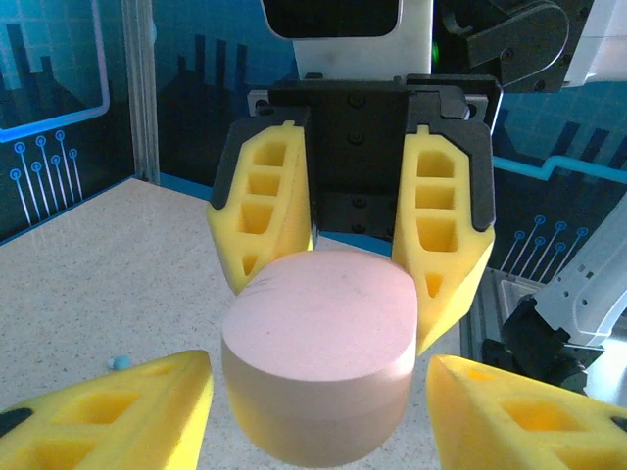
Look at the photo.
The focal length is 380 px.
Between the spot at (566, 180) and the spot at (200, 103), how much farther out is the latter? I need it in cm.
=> 13.5 cm
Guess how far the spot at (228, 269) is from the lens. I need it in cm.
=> 10.6 cm
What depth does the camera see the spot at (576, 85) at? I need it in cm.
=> 22.0 cm
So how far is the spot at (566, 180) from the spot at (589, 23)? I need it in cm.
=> 51.4 cm
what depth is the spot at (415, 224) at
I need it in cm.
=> 10.3 cm
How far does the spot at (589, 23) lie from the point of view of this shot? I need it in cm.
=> 20.0 cm
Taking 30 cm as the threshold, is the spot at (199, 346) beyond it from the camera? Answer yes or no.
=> Yes
